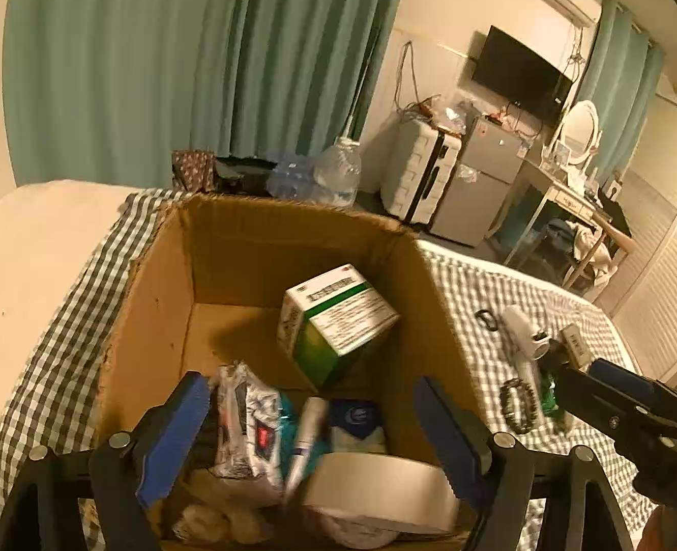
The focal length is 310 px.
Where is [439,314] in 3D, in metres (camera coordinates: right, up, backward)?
(0.079, -0.030, -0.234)

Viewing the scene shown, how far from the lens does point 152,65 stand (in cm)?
76.6

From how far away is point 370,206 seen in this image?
191.3 centimetres

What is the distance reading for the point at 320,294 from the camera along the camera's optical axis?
27.1 cm

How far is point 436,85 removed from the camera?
1.601 meters

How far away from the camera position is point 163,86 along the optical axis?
2.917 ft

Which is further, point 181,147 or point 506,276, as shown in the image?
point 181,147

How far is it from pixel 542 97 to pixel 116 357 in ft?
7.748

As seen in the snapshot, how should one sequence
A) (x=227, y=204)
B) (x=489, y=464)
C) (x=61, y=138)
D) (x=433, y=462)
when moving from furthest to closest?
(x=61, y=138), (x=227, y=204), (x=433, y=462), (x=489, y=464)

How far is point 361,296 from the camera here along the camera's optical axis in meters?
0.282

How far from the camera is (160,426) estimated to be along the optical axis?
0.071 meters

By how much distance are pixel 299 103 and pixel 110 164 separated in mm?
1327

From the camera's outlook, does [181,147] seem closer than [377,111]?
Yes

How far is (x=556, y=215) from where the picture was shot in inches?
62.84

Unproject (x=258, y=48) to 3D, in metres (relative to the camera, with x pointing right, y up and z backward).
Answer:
(-0.443, 1.378, -1.476)

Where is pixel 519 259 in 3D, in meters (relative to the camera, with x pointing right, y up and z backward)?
(1.216, 0.120, -1.853)

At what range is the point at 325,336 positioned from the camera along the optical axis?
244 mm

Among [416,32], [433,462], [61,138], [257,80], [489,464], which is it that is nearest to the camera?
[489,464]

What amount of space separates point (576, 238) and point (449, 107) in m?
1.025

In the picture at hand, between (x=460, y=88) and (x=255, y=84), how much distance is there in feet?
4.138

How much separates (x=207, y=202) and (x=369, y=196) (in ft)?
6.071

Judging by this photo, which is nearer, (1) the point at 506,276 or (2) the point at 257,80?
(1) the point at 506,276

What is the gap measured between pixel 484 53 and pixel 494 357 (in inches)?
74.20
